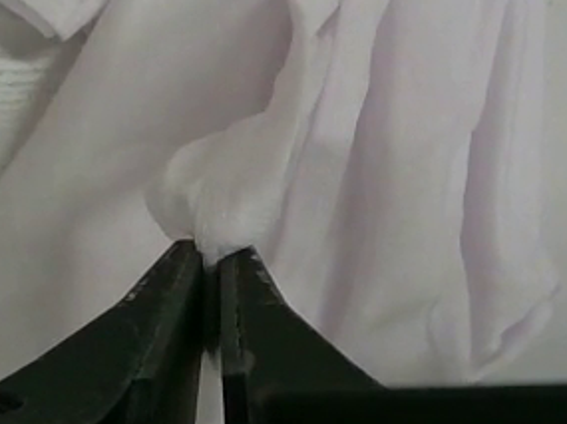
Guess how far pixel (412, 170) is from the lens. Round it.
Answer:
24 cm.
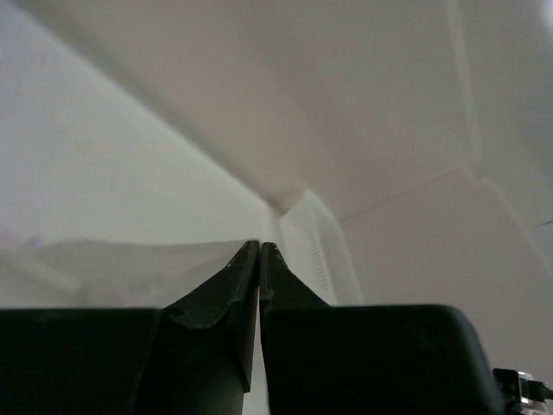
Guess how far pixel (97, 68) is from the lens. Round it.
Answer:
56 cm.
